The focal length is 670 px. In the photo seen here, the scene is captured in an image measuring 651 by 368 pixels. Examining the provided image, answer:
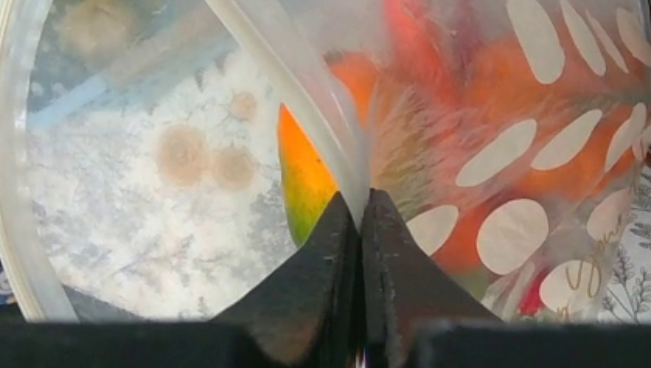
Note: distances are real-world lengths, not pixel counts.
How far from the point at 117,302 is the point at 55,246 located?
26 millimetres

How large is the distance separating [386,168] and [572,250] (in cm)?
11.7

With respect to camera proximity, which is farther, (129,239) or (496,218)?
(129,239)

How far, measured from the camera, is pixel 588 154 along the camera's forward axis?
0.734 ft

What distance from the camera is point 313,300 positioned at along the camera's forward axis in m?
0.088

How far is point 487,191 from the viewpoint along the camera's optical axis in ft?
0.586

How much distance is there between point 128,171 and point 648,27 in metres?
0.237

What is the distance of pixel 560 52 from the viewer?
8.20 inches

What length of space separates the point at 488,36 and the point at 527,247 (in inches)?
2.56

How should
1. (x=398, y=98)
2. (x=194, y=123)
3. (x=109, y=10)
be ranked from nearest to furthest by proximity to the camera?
(x=398, y=98), (x=109, y=10), (x=194, y=123)

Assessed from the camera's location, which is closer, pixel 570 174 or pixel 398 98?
pixel 398 98

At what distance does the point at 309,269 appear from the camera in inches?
3.94

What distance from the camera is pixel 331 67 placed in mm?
128

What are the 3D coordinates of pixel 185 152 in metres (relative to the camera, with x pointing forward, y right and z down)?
(0.211, -0.043, -0.010)

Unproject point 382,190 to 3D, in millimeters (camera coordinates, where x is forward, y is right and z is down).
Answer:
(141, 12, 1)

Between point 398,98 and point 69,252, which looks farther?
point 69,252

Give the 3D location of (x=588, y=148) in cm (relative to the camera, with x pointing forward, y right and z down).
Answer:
(22.3, 8.9, -1.2)

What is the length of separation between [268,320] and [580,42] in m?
0.180

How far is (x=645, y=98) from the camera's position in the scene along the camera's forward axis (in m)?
0.271

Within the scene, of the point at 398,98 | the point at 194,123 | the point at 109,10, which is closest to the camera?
the point at 398,98

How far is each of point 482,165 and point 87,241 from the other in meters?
0.124

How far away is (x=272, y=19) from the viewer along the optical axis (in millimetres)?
124

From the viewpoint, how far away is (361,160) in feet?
0.424
